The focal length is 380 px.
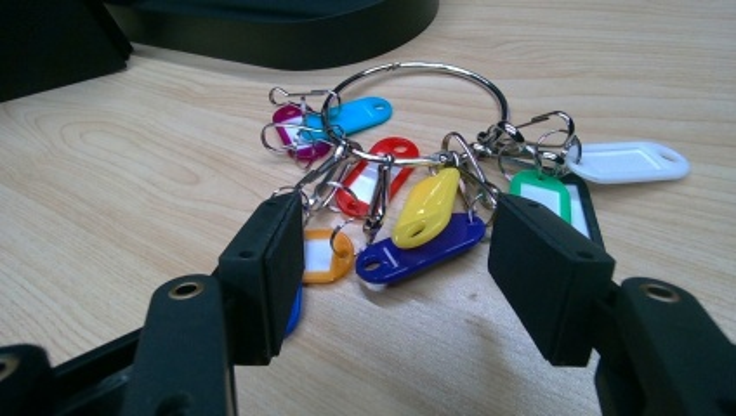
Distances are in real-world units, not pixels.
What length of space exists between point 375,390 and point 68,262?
142 millimetres

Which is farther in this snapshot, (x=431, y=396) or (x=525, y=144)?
(x=525, y=144)

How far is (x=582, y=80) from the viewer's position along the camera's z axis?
0.188 m

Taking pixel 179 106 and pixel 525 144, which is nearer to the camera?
pixel 525 144

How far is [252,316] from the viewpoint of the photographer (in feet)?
0.236

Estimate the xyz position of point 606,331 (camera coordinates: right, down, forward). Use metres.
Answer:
(0.042, 0.022, 0.066)

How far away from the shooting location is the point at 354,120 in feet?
0.608

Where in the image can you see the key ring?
[412, 160]

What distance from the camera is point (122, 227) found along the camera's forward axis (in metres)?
0.167

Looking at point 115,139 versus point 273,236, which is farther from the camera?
point 115,139

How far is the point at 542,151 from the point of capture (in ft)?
0.459

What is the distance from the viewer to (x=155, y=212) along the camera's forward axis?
0.170 meters

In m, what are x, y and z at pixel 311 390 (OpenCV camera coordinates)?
(-0.017, 0.055, 0.112)

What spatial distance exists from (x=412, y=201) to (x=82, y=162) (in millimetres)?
184

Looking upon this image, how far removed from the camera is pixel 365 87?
21.0 centimetres

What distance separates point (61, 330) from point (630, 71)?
273 millimetres

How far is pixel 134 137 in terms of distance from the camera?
211mm

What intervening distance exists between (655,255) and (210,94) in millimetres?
233
